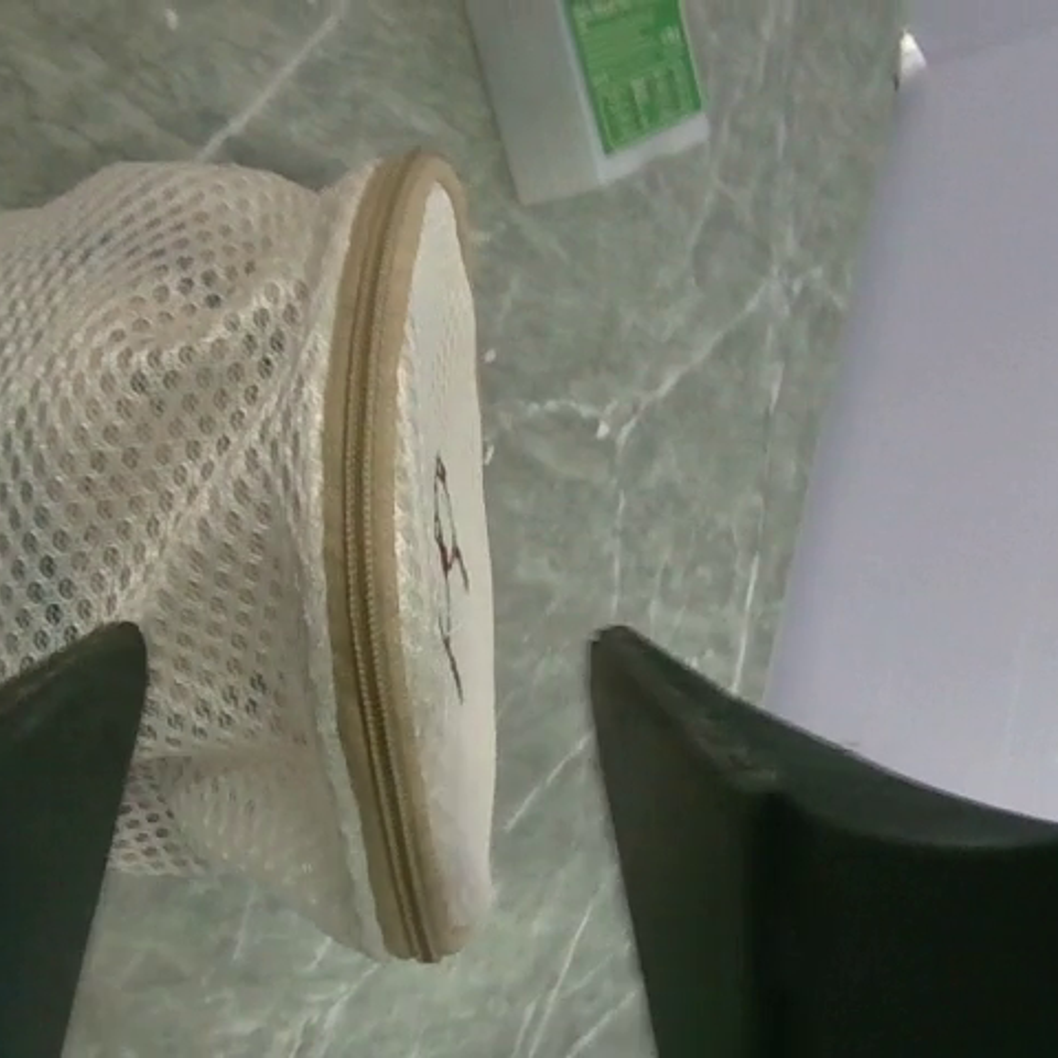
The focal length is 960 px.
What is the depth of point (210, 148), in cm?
29.3
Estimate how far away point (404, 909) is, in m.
0.151
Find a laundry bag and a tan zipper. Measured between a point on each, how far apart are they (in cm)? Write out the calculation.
Laundry bag: at (135, 424), depth ≈ 15.5 cm
Tan zipper: at (389, 219), depth ≈ 15.9 cm
Gap in the image plane ≈ 5.4 cm
Depth gap = 15.9 - 15.5 = 0.4 cm
Straight-line distance = sqrt(gap in the image plane^2 + depth gap^2) = sqrt(5.4^2 + 0.4^2) = 5.4 cm
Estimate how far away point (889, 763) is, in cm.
53.3
